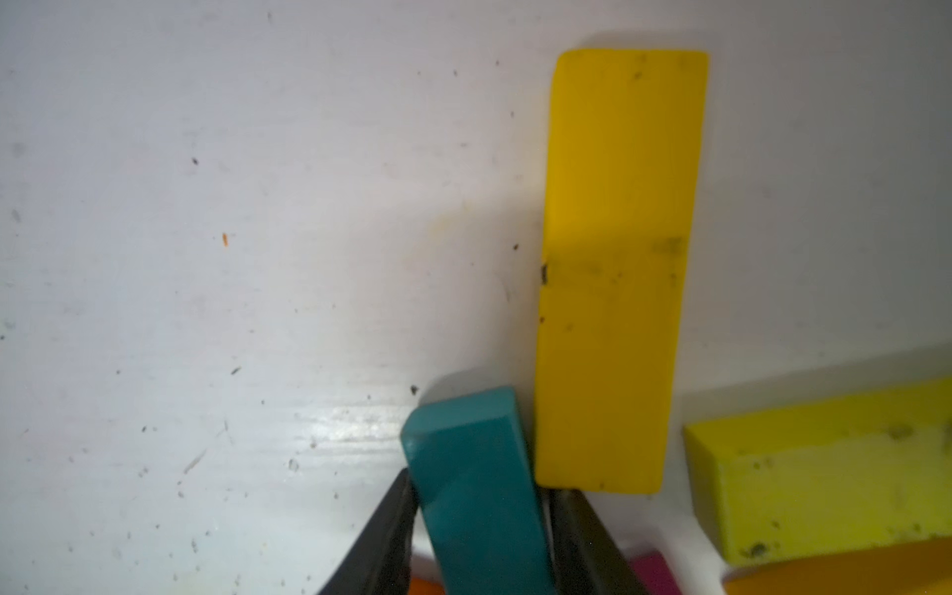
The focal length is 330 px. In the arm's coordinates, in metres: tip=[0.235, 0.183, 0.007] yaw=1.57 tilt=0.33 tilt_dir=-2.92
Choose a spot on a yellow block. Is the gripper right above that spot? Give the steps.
Yellow block: at (626, 116)
Spot straight below the gripper: (475, 485)
Error right in the image ≈ 0.031 m
Error up in the image ≈ 0.088 m
Image right, in the arm's axes = (cos(yaw), sin(yaw)) = (cos(1.57), sin(1.57)) = (0.001, 1.000)
Image up, in the arm's axes = (-sin(yaw), cos(yaw)) = (-1.000, 0.001)
Move = error right × image right + error up × image up = 0.031 × (0.001, 1.000) + 0.088 × (-1.000, 0.001) = (-0.088, 0.031) m
New position = tip + move = (0.235, 0.183) + (-0.088, 0.031) = (0.147, 0.214) m
Length of the move = √((-0.088)² + 0.031²) = 0.093 m
Lined up (within 0.02 m)? 0.093 ≥ 0.02, so no
